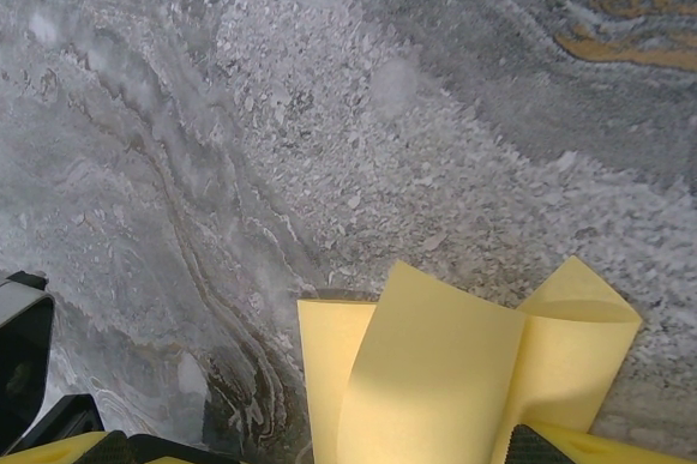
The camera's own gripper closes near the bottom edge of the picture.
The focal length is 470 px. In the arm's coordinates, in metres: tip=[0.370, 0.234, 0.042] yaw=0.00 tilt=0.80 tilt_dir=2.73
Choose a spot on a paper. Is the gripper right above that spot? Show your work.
Paper: pixel (407, 429)
Where the gripper would land: (352, 432)
Error right in the image ≈ 0.013 m
Error up in the image ≈ 0.004 m
Image right, in the arm's axes = (cos(yaw), sin(yaw)) = (cos(0.00), sin(0.00)) = (1.000, 0.000)
Image up, in the arm's axes = (-sin(yaw), cos(yaw)) = (0.000, 1.000)
Move = error right × image right + error up × image up = 0.013 × (1.000, 0.000) + 0.004 × (0.000, 1.000) = (0.013, 0.004) m
Goal = tip + move = (0.370, 0.234) + (0.013, 0.004) = (0.383, 0.238) m
Distance to move = √(0.013² + 0.004²) = 0.014 m
Lined up (within 0.02 m)? 0.014 < 0.02, so yes
